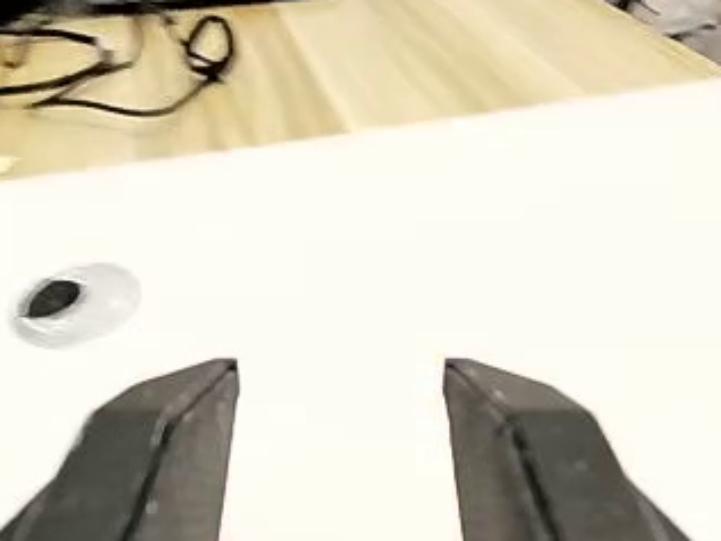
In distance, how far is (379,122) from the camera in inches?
18.40

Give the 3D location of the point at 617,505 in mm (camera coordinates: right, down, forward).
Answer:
(23, 22, 62)

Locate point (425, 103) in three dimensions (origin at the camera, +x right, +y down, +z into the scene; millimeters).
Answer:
(44, -113, 489)

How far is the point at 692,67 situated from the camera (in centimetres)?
54.3

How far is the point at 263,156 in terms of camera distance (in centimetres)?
41.5

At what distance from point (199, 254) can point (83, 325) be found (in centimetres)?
6.7

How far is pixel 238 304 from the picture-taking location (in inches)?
12.19

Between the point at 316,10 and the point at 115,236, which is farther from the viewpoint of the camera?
the point at 316,10

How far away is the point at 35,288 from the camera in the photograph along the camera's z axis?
1.035 feet

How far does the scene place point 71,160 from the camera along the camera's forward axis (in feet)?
1.39

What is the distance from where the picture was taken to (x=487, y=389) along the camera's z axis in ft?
0.26

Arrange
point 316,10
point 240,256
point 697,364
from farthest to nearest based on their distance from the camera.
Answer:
point 316,10 > point 240,256 > point 697,364

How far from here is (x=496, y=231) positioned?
35.9cm

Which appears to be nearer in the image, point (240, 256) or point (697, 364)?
point (697, 364)

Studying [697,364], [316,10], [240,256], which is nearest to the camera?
[697,364]

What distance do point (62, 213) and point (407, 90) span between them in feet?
0.84

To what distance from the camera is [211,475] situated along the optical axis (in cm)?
8.4

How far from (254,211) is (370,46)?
256 millimetres

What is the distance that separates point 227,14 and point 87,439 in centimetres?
61.1

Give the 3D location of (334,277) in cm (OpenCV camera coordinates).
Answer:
(-1.3, 0.4, 32.7)

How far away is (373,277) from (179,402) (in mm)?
254

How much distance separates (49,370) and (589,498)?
0.853 ft

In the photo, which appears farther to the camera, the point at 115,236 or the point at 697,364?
the point at 115,236
